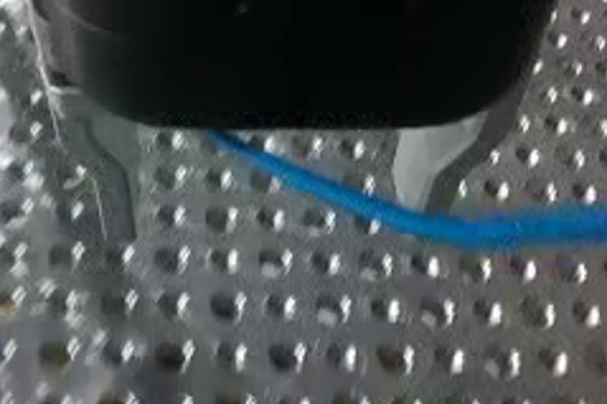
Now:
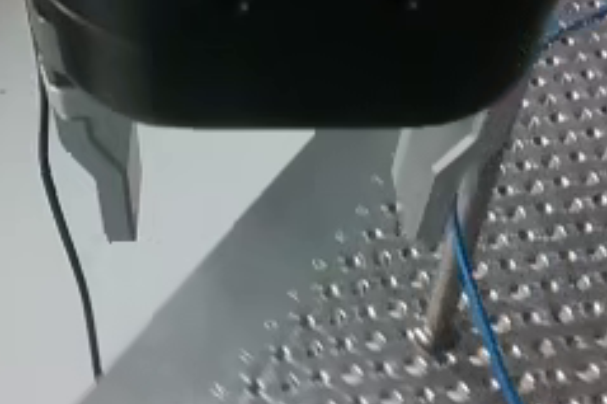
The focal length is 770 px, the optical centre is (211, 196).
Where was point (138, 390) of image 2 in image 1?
out of view
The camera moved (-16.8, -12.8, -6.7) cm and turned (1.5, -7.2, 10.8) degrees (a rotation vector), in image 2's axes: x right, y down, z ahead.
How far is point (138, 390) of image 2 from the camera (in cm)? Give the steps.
Same point in image 1: out of view, so can't triangulate
Depth ≈ 35.0 cm
